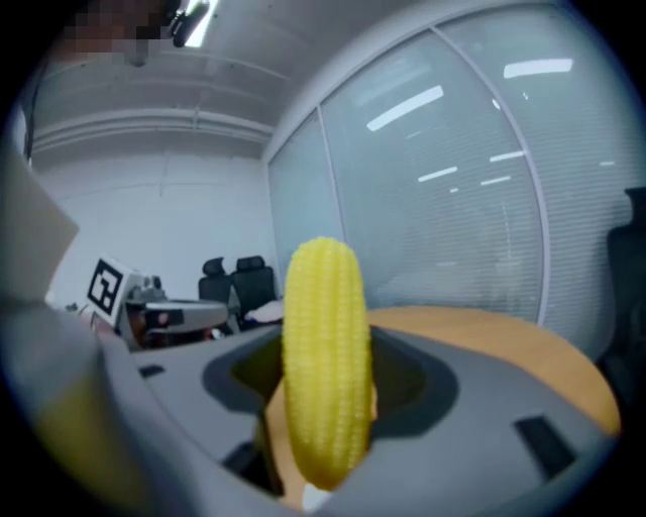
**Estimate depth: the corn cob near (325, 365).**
around 6.8 cm

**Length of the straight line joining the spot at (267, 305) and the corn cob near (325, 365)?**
around 178.5 cm

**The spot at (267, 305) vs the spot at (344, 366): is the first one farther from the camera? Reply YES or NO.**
YES

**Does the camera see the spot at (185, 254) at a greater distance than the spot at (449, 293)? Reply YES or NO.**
YES

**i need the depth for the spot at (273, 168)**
around 177.5 cm

